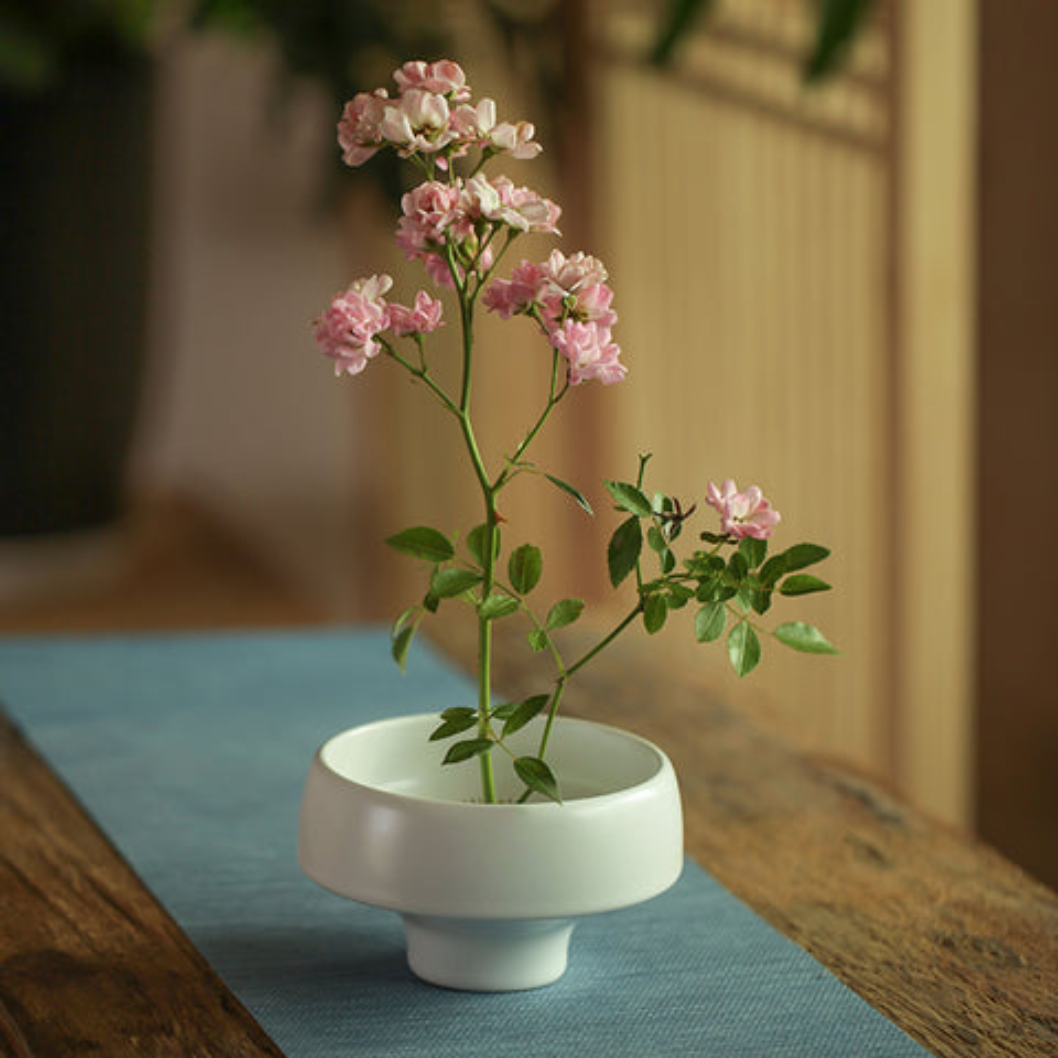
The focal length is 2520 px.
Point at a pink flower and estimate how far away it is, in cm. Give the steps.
Pixel: (353, 325)
Edges: (336, 373), (378, 276)
Apparent span = √((378 - 336)² + (373 - 276)²) = 106 px
True span ≈ 4.0 cm
Depth = focal length · true span / apparent span = 2520 · 4.0 / 106 = 95.1 cm
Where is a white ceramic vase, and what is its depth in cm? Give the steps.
Pixel: (488, 851)
Edges: (298, 843), (682, 847)
Apparent span = √((682 - 298)² + (847 - 843)²) = 384 px
True span ≈ 15.1 cm
Depth = focal length · true span / apparent span = 2520 · 15.1 / 384 = 99.1 cm
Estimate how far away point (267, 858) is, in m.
1.208
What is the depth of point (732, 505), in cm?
96.1
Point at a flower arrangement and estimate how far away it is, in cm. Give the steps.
Pixel: (574, 353)
Edges: (395, 76), (560, 796)
Apparent span = √((560 - 395)² + (796 - 76)²) = 739 px
True span ≈ 28.5 cm
Depth = focal length · true span / apparent span = 2520 · 28.5 / 739 = 97.2 cm
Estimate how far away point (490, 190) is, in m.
0.947
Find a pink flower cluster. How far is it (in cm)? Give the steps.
Pixel: (428, 120)
Edges: (342, 115), (532, 126)
Apparent span = √((532 - 342)² + (126 - 115)²) = 190 px
True span ≈ 7.3 cm
Depth = focal length · true span / apparent span = 2520 · 7.3 / 190 = 96.8 cm
